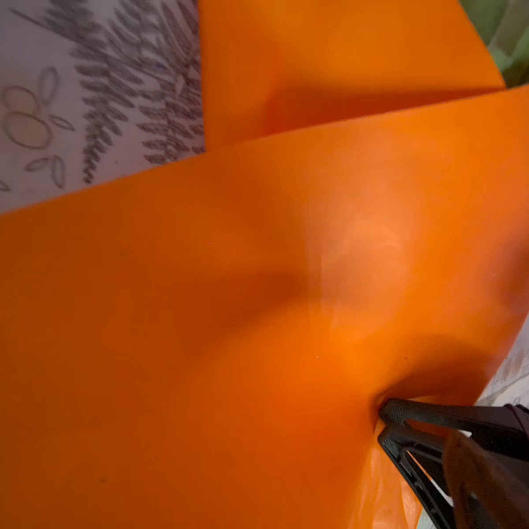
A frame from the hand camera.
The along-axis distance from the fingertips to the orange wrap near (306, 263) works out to 0.041 m.
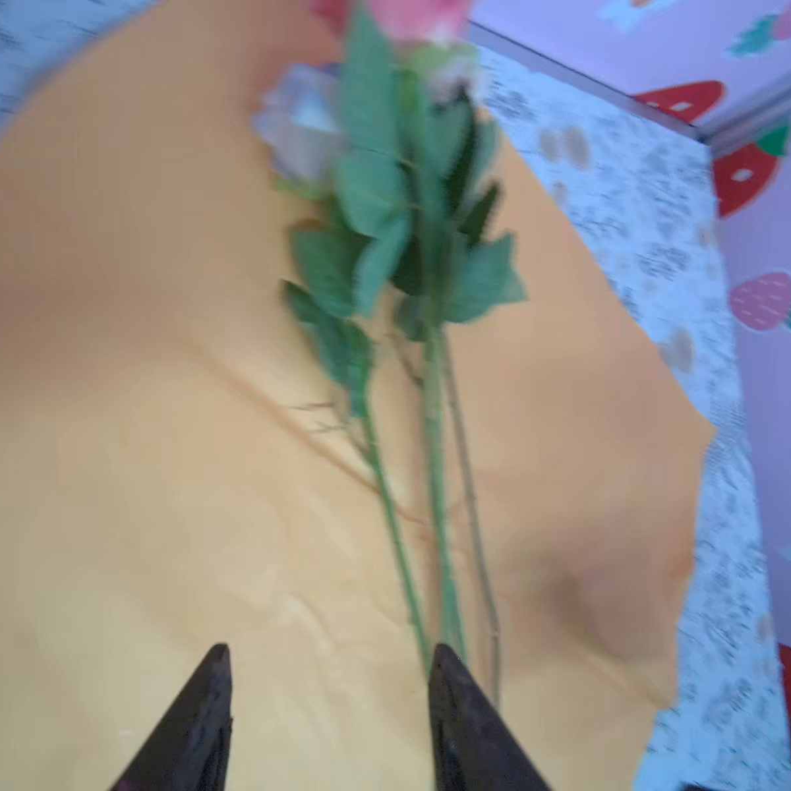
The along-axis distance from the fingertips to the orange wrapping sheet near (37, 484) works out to 0.093 m.
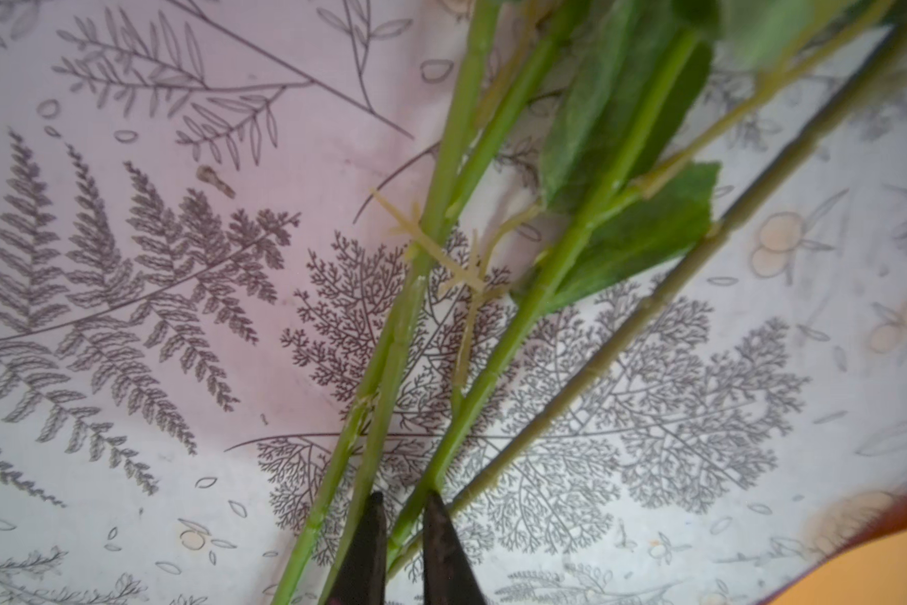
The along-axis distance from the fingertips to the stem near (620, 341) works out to 0.016 m.
